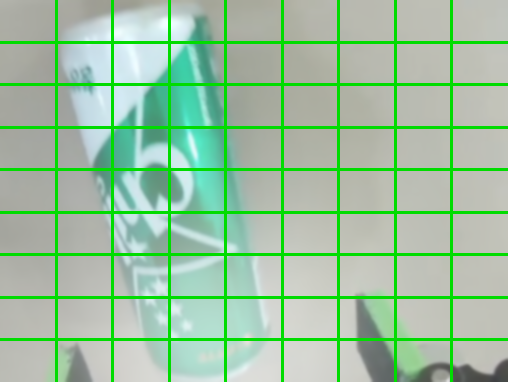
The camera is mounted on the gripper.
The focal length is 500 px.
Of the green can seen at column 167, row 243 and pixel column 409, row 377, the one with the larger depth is the green can seen at column 167, row 243.
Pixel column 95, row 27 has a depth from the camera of 13.9 centimeters.
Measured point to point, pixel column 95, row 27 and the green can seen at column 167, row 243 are 7.2 centimeters apart.
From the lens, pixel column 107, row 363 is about 21.6 centimeters away.
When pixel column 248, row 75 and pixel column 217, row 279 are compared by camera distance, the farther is pixel column 248, row 75.
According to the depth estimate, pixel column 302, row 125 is 20.9 centimeters from the camera.
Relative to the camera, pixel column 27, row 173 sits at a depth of 18.1 centimeters.
